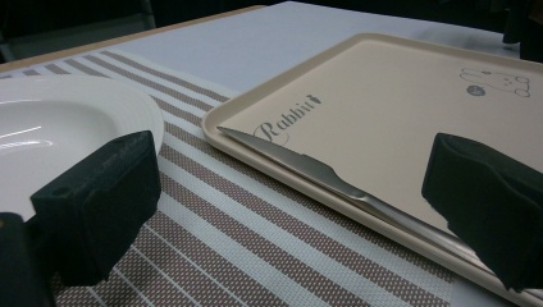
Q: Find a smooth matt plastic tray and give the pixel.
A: 410,120
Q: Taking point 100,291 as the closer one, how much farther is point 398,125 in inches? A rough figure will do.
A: 5 inches
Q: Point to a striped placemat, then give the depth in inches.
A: 256,255, 6 inches
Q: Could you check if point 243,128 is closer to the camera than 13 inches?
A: yes
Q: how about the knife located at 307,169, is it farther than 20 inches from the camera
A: no
